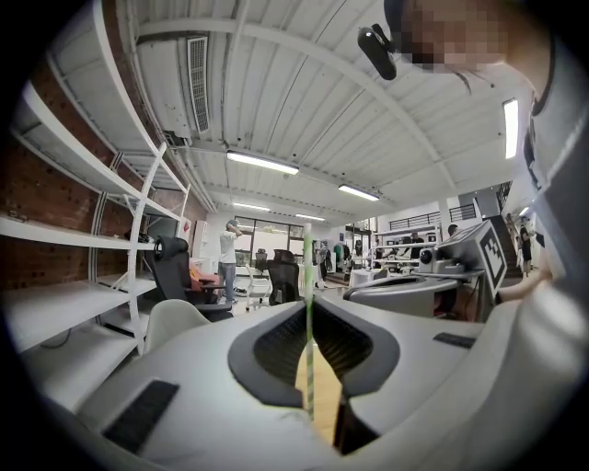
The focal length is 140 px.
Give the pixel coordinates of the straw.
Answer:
(309, 368)

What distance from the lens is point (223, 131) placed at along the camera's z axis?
1670 millimetres

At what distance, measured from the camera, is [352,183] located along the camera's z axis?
10.302ft

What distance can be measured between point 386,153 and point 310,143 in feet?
4.299

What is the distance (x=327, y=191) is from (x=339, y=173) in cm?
85.5

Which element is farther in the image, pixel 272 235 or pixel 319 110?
pixel 272 235

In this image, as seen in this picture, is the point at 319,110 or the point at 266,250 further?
the point at 266,250

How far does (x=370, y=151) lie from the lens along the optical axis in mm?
2028

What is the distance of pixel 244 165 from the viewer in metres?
2.566

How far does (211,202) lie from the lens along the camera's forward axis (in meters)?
3.675

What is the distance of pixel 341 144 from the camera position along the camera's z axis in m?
1.980

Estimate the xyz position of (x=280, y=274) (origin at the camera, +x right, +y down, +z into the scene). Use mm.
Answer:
(-283, 533, 1644)

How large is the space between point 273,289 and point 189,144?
99.79 inches

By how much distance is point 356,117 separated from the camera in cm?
143.6

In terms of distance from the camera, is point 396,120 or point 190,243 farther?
point 190,243

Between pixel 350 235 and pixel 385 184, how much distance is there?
2.417m

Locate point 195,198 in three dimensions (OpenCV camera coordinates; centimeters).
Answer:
(-303.1, -93.3, 326.9)

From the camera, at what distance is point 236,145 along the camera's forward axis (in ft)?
6.627
